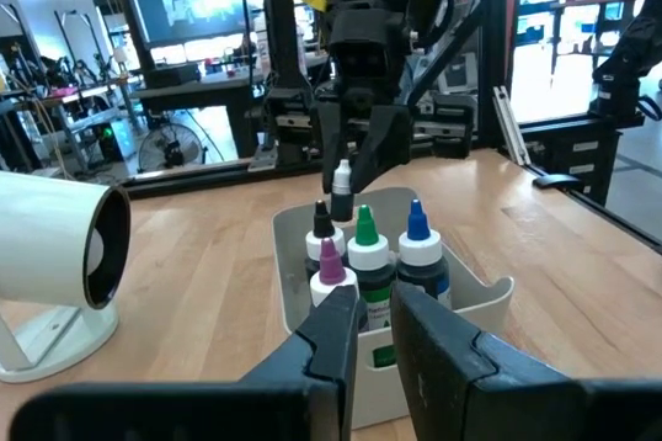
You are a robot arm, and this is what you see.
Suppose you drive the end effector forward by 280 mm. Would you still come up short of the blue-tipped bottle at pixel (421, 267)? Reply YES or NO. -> NO.
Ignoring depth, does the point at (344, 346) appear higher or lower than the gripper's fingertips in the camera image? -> Lower.
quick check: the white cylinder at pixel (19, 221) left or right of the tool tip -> Left.
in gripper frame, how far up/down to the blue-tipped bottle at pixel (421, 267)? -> Down 60 mm.
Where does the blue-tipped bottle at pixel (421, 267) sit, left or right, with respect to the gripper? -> Right.
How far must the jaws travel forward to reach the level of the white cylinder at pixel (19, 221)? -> About 177 mm.
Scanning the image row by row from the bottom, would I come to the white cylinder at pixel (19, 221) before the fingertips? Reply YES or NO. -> NO.
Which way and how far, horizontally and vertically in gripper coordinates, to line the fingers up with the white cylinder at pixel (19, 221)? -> Left 242 mm, then down 42 mm.
